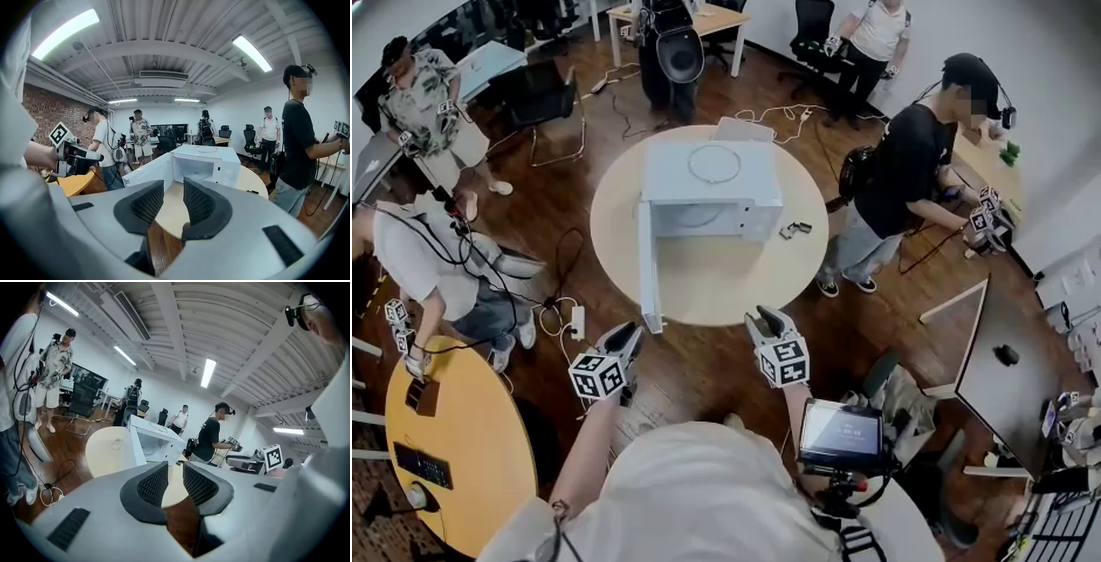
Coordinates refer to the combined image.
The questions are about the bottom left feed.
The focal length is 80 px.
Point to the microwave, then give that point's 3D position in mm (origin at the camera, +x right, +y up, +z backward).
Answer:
(156, 440), at (-185, -186, -804)

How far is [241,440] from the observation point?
2.68 m

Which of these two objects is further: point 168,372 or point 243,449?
point 168,372

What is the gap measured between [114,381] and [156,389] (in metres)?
2.44

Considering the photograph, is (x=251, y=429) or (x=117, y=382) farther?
(x=117, y=382)

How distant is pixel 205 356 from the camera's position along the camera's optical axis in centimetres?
188.3

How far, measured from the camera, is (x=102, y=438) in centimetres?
53.2

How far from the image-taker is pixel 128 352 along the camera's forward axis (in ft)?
8.26

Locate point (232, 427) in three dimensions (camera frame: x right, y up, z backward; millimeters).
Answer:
(2343, -201, -2979)

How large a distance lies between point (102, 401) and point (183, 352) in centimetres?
409.2

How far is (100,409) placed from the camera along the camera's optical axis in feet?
8.92

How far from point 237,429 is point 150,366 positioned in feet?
15.27

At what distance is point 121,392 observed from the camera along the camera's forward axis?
12.698ft

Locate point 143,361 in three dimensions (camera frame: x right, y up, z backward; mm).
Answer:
(-1540, 2963, -3355)

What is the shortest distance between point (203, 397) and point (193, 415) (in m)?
0.87

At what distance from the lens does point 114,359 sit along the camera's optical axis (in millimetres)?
2774

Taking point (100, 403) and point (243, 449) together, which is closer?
point (243, 449)

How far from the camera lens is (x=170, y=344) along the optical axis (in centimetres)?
194.6
